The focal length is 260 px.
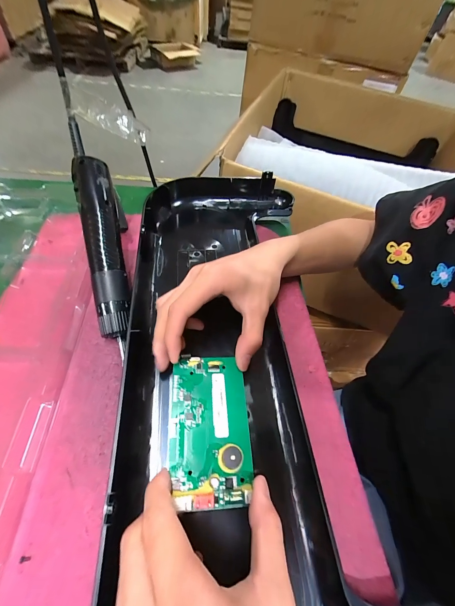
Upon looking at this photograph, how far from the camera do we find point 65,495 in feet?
0.629

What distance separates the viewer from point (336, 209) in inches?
17.33

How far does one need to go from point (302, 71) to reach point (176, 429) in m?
1.009

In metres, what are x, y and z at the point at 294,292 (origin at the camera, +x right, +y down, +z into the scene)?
(0.082, -0.013, 0.316)

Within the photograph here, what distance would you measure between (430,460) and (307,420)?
0.168m

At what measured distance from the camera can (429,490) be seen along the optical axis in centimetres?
27.1

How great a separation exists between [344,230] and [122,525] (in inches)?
14.87

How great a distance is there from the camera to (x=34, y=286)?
29.4 centimetres

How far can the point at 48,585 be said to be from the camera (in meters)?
0.166

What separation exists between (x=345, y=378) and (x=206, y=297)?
77.9cm

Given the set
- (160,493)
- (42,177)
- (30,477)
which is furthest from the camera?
(42,177)

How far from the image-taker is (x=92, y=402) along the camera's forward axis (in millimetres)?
230

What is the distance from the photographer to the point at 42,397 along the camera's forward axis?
8.90 inches

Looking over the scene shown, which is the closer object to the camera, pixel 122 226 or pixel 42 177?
pixel 122 226

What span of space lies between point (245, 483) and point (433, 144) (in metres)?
1.006

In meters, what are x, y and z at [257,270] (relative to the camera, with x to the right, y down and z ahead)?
(0.028, -0.030, 0.241)

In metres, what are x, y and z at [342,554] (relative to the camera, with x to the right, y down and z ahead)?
(0.082, 0.179, 0.185)

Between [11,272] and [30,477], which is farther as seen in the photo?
[11,272]

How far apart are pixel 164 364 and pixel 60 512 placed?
0.403 ft

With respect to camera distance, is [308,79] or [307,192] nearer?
[307,192]

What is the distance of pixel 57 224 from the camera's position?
0.359 m

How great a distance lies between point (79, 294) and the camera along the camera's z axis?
11.06 inches

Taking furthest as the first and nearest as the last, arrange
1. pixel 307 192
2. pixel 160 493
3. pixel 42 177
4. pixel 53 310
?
pixel 42 177 > pixel 307 192 > pixel 53 310 > pixel 160 493
